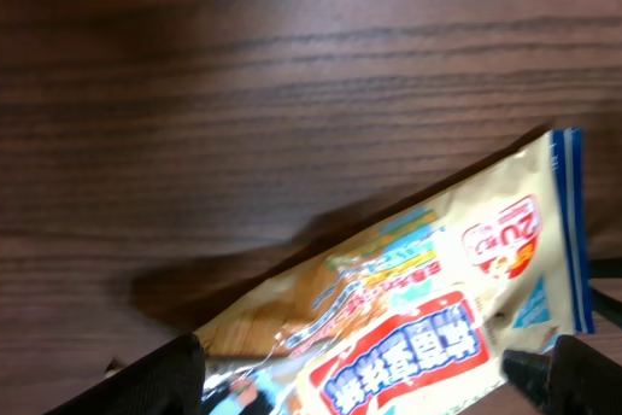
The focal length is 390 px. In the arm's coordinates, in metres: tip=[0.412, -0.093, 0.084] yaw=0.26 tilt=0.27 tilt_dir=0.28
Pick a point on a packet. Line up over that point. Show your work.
Packet: at (370, 335)
Where the gripper would land: (313, 207)
Offset right in the image ≈ 0.021 m
Offset up in the image ≈ -0.060 m
Image right, in the arm's axes = (cos(yaw), sin(yaw)) = (cos(0.26), sin(0.26)) = (0.966, 0.257)
Image up, in the arm's axes = (-sin(yaw), cos(yaw)) = (-0.257, 0.966)
Move = offset right · image right + offset up · image up = 0.021 · (0.966, 0.257) + (-0.060) · (-0.257, 0.966) = (0.036, -0.053) m
Goal = tip + move = (0.412, -0.093) + (0.036, -0.053) = (0.448, -0.146) m
Distance to move = √(0.036² + (-0.053)²) = 0.064 m
Lined up before moving (within 0.02 m)? 0.064 ≥ 0.02, so no
